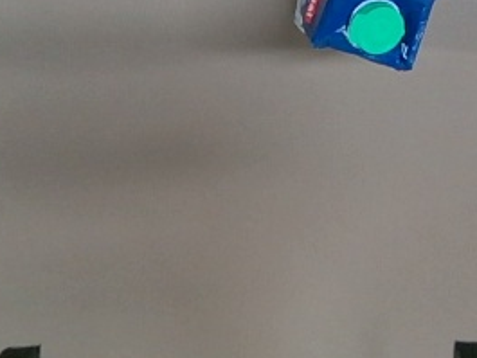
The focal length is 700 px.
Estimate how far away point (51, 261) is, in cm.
66.3
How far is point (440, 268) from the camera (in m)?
0.679
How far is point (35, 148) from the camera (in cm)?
63.4
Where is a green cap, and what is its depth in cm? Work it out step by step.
Location: (375, 27)
Endpoints: (365, 50), (390, 0)
Size in the image = √((390 − 365)² + (50 − 0)²) = 56 px
True size ≈ 3.3 cm
Depth = focal length × true size / size in the image = 700 × 3.3 / 56 = 41.2 cm
